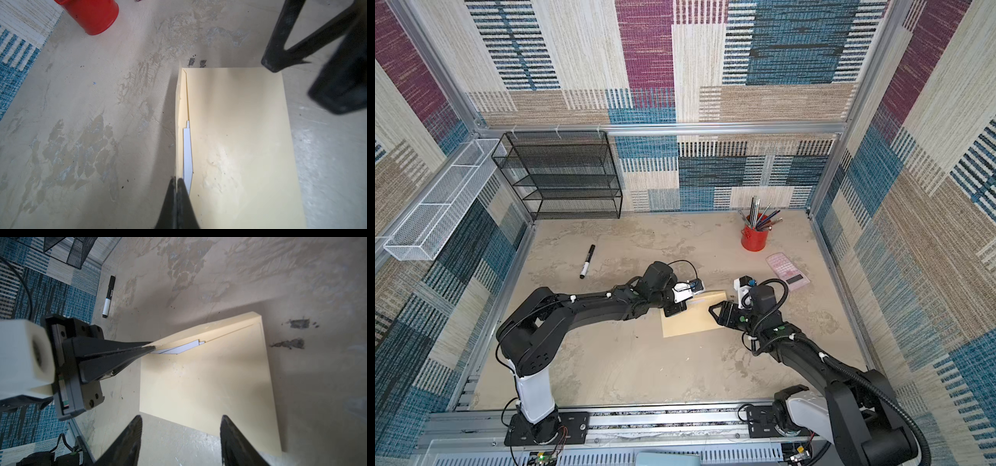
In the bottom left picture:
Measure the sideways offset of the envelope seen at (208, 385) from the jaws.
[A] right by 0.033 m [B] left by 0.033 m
A
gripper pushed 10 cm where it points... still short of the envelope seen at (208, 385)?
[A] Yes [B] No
B
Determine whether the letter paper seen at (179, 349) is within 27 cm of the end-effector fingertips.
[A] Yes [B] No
A
